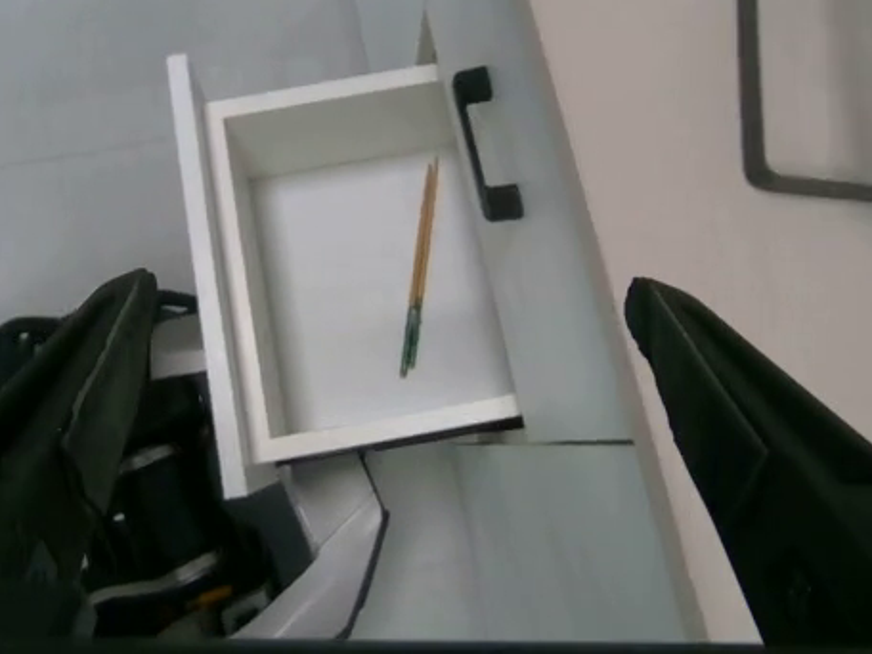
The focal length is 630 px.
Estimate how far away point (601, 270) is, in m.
0.253
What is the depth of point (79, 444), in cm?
8.8
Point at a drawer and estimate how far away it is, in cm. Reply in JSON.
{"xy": [303, 157], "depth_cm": 64.3}
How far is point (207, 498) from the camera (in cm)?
85.3
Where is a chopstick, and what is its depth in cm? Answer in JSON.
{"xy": [431, 174], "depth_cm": 69.7}
